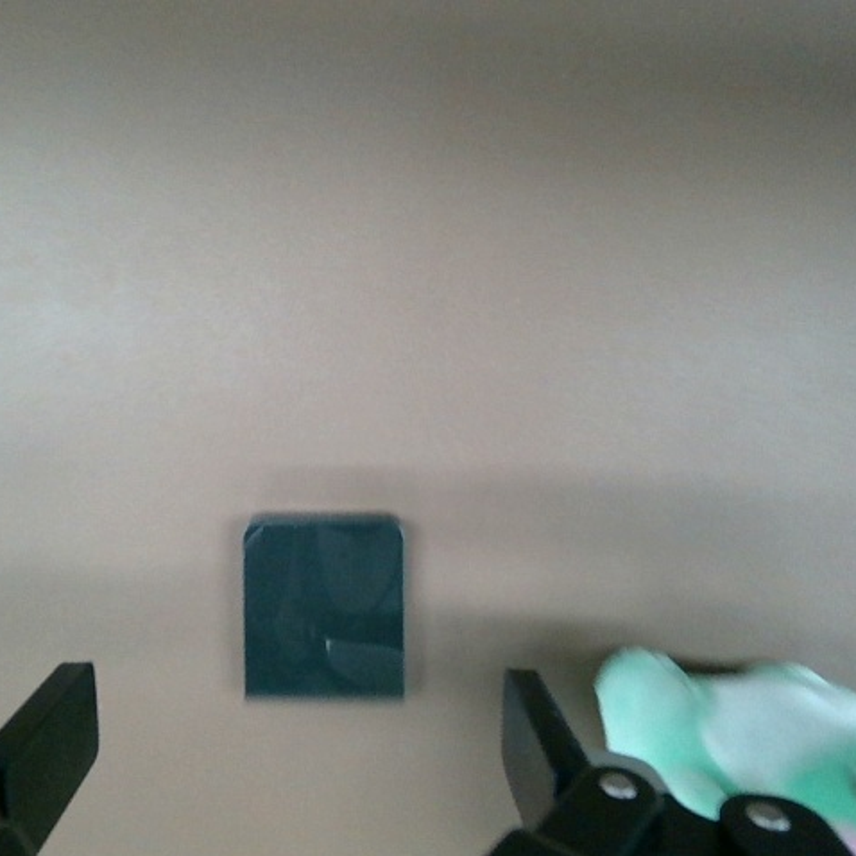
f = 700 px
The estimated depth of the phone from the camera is 323 millimetres.
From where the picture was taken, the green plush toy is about 246 millimetres away.
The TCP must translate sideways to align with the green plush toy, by 151 millimetres to the right.
